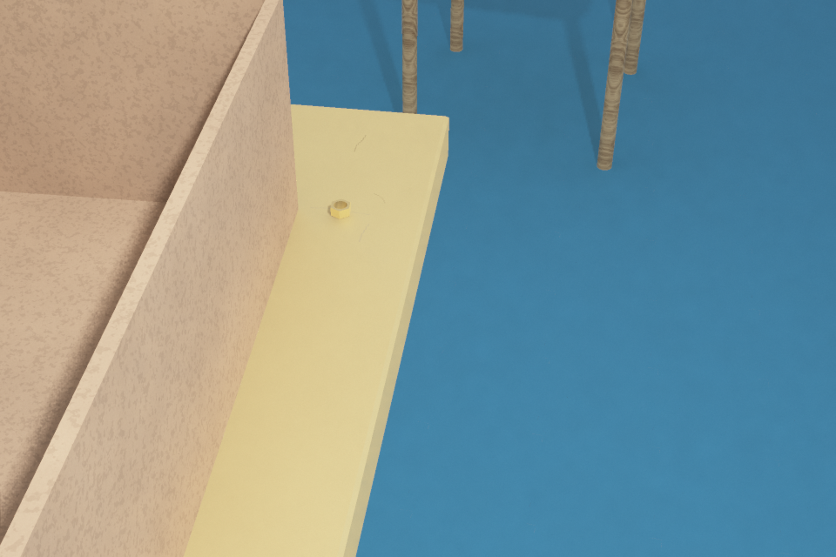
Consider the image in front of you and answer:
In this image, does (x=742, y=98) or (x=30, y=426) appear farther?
(x=742, y=98)

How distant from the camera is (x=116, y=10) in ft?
1.78

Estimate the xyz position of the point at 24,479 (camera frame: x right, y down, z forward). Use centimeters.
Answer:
(-15.4, 7.9, 46.0)

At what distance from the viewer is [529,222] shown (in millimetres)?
2071

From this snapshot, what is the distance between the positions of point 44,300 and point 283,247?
0.376 feet

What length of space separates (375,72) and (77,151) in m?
1.94

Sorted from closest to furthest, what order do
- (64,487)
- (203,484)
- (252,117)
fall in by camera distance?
(64,487) < (203,484) < (252,117)

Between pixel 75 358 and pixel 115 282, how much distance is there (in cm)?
5.3

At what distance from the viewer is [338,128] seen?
67.1cm

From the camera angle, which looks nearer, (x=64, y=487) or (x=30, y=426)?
(x=64, y=487)

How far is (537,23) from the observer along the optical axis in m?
2.67

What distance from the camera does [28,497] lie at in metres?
0.30

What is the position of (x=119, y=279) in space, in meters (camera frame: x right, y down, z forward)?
(-0.142, 0.001, 0.558)

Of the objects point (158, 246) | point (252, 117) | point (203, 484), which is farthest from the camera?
point (252, 117)

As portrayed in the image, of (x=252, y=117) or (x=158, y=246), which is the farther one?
(x=252, y=117)

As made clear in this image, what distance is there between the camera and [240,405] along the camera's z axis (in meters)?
0.50

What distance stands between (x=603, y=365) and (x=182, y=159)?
50.15 inches

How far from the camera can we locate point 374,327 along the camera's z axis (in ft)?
1.76

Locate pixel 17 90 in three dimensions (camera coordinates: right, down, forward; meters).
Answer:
(-0.196, -0.092, 0.575)

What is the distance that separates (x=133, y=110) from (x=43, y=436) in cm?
17.6

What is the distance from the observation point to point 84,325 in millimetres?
532

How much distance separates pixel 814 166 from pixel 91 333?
192.3 cm

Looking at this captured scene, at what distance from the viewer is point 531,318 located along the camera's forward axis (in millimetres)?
1869
